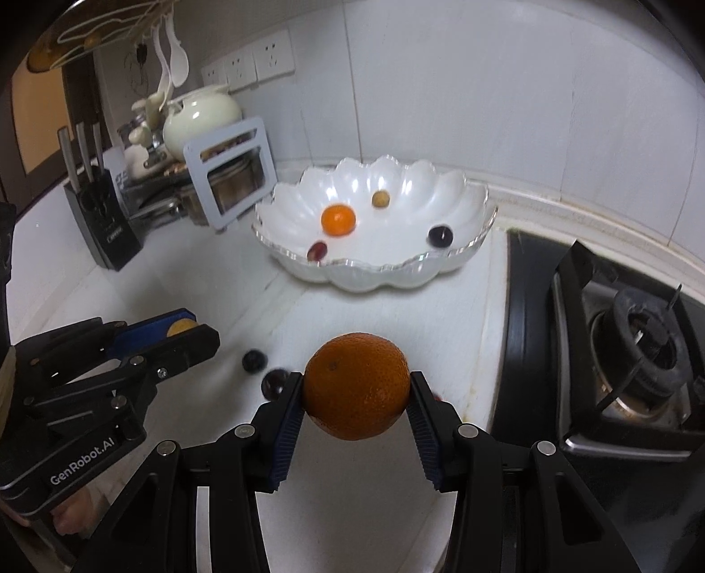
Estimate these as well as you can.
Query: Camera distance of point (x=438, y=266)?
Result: ~22.6 centimetres
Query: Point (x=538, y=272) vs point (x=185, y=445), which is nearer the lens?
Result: point (x=185, y=445)
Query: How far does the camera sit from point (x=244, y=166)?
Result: ~45.4 centimetres
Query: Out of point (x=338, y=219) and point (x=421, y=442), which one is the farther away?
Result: point (x=338, y=219)
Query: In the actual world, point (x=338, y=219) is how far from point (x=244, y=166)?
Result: ~26.1 centimetres
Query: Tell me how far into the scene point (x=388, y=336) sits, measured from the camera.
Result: ~24.0 centimetres
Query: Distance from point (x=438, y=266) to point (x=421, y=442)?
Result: ~16.6 centimetres
